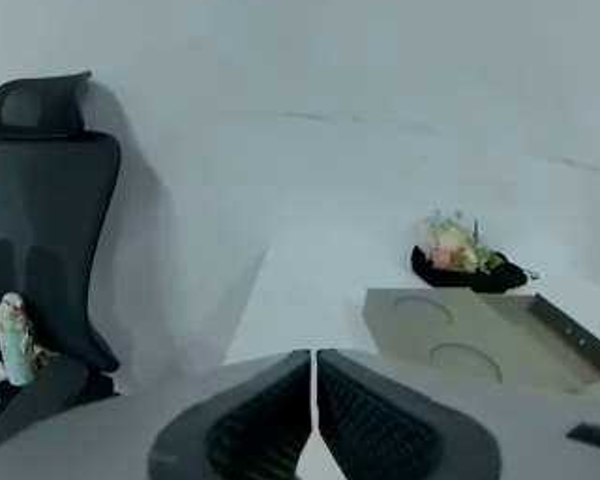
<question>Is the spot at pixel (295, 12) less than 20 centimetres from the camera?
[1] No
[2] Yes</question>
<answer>[1]</answer>
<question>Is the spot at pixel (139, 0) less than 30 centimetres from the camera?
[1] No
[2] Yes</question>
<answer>[1]</answer>
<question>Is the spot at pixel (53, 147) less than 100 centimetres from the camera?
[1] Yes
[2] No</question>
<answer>[1]</answer>
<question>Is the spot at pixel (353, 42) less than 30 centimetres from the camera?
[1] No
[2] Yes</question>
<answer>[1]</answer>
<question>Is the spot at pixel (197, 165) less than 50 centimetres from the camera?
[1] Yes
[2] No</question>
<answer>[2]</answer>
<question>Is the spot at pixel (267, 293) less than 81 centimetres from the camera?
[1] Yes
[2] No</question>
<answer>[1]</answer>
